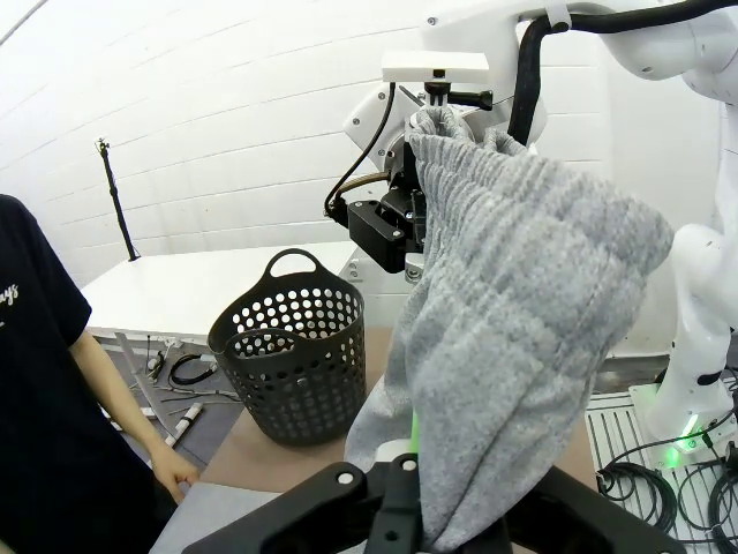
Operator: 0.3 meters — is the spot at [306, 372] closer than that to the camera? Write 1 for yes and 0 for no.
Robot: 0
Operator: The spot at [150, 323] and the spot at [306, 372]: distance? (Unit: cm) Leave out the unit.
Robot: 79.5
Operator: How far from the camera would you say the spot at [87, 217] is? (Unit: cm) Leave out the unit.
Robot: 214.5
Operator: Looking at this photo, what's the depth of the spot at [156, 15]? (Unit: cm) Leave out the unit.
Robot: 154.4
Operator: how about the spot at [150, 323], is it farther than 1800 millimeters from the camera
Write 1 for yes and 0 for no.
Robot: 0
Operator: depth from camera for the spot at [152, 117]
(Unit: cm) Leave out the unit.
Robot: 177.9
